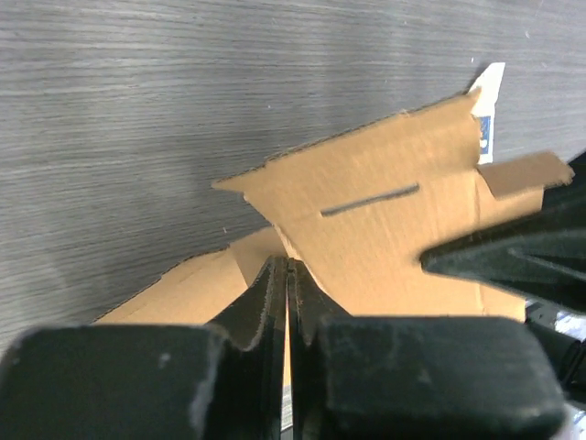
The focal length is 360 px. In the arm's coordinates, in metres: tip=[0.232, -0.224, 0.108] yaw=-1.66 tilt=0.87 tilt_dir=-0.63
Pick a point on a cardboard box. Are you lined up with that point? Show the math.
Cardboard box: pixel (354, 202)
Going straight down, the gripper lands at: (209, 230)
Offset right in the image ≈ 0.019 m
Offset up in the image ≈ 0.027 m
Image right, in the arm's axes = (cos(yaw), sin(yaw)) = (cos(-1.66), sin(-1.66)) = (-0.089, -0.996)
Image up, in the arm's axes = (-sin(yaw), cos(yaw)) = (0.996, -0.089)
Move = offset right × image right + offset up × image up = 0.019 × (-0.089, -0.996) + 0.027 × (0.996, -0.089) = (0.025, -0.021) m
Target = tip + move = (0.232, -0.224) + (0.025, -0.021) = (0.257, -0.245) m
Distance to move = √(0.025² + (-0.021)²) = 0.033 m
Lined up (within 0.02 m)? 0.033 ≥ 0.02, so no
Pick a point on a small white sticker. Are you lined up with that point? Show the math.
Small white sticker: pixel (489, 82)
Going straight down, the gripper lands at: (209, 230)
Offset right in the image ≈ 0.280 m
Offset up in the image ≈ 0.121 m
Image right, in the arm's axes = (cos(yaw), sin(yaw)) = (cos(-1.66), sin(-1.66)) = (-0.089, -0.996)
Image up, in the arm's axes = (-sin(yaw), cos(yaw)) = (0.996, -0.089)
Move = offset right × image right + offset up × image up = 0.280 × (-0.089, -0.996) + 0.121 × (0.996, -0.089) = (0.096, -0.290) m
Target = tip + move = (0.232, -0.224) + (0.096, -0.290) = (0.328, -0.514) m
Distance to move = √(0.096² + (-0.290)²) = 0.305 m
Lined up (within 0.02 m)? 0.305 ≥ 0.02, so no
